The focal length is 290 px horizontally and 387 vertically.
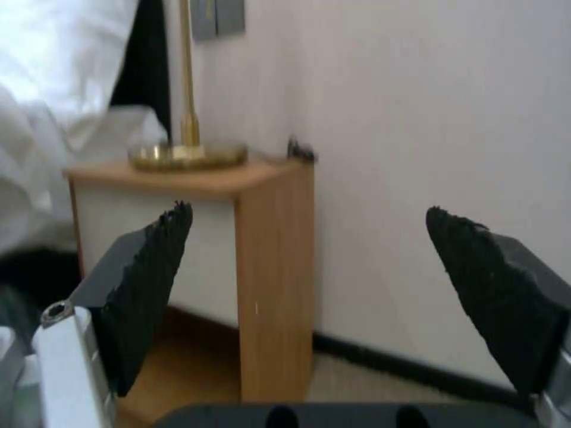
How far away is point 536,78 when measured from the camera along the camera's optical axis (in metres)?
0.55

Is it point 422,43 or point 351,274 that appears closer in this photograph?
point 422,43

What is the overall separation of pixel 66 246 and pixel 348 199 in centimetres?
64.7

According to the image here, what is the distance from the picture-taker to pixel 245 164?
1.879 feet

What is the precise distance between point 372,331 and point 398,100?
0.44 metres

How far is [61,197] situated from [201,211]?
317 millimetres

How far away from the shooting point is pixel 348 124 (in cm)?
70.7

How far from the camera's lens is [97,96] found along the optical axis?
67.9 centimetres

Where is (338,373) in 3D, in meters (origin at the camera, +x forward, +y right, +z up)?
(0.771, 0.138, -0.319)

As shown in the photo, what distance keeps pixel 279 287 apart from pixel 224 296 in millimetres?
130

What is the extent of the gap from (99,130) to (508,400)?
1.06m

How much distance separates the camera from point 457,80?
605 millimetres

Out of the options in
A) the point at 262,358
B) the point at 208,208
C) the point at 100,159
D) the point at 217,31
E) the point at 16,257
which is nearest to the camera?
the point at 208,208

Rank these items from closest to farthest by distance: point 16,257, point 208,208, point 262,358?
point 208,208 < point 262,358 < point 16,257

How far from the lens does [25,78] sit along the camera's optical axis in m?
0.63

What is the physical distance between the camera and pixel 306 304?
0.68 m

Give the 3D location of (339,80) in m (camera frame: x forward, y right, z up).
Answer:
(0.699, 0.129, 0.245)

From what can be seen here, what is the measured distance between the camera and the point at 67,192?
54.6 cm

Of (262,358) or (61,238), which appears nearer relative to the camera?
(262,358)

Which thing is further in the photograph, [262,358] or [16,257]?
[16,257]

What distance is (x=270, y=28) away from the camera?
2.459ft

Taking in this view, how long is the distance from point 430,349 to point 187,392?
580 mm

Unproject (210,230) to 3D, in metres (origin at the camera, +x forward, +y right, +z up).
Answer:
(0.416, -0.110, -0.017)
